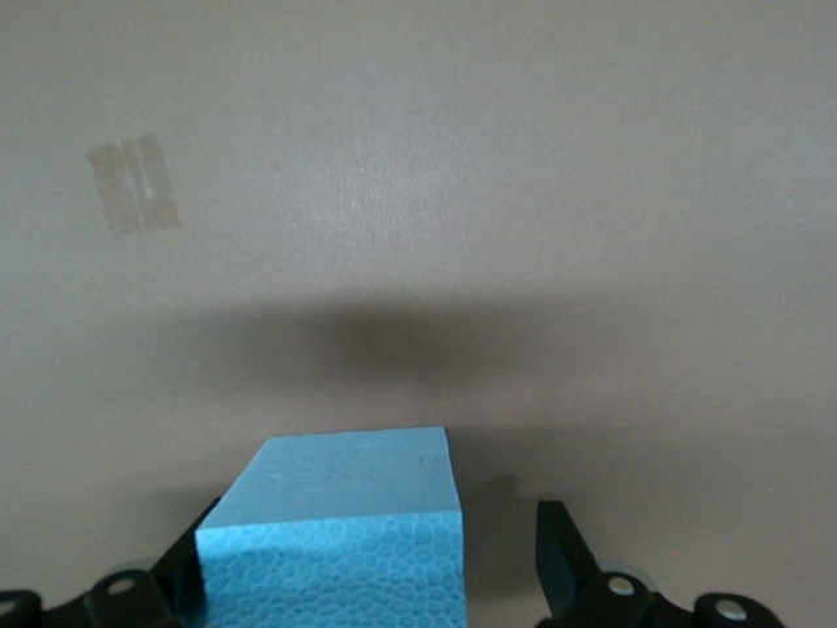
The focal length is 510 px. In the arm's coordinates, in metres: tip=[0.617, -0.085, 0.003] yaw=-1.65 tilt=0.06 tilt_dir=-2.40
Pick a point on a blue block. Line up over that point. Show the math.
Blue block: pixel (341, 534)
Going straight down, the gripper lands at: (390, 511)
Offset right in the picture ≈ -0.010 m
Offset up in the picture ≈ 0.020 m, ignoring height (the point only appears below the landing spot because of the viewpoint)
Picture right, in the arm's axes = (cos(yaw), sin(yaw)) = (cos(-1.65), sin(-1.65)) = (-0.079, -0.997)
Picture up, in the arm's axes = (-sin(yaw), cos(yaw)) = (0.997, -0.079)
Move = offset right × picture right + offset up × picture up = -0.010 × (-0.079, -0.997) + 0.020 × (0.997, -0.079) = (0.021, 0.008) m
Goal = tip + move = (0.617, -0.085) + (0.021, 0.008) = (0.638, -0.077) m
Length of the move = √(0.021² + 0.008²) = 0.022 m
Already lined up (within 0.02 m)? 0.022 ≥ 0.02, so no
